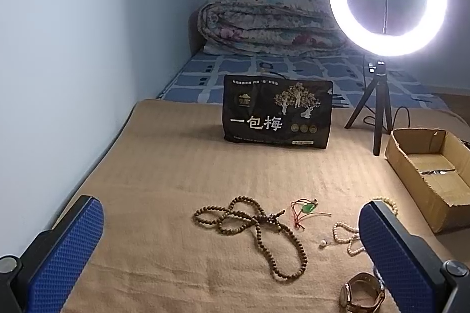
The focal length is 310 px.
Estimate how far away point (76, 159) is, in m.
0.54
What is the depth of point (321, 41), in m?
1.37
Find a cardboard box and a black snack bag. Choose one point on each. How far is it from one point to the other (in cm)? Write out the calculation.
Cardboard box: at (462, 195), depth: about 45.8 cm
Black snack bag: at (270, 109), depth: about 65.7 cm
Offset in the image plane: about 40.2 cm
Depth offset = 65.7 - 45.8 = 19.9 cm
Straight-line distance = sqrt(offset in the image plane^2 + depth offset^2) = sqrt(40.2^2 + 19.9^2) = 44.9 cm
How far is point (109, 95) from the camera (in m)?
0.67
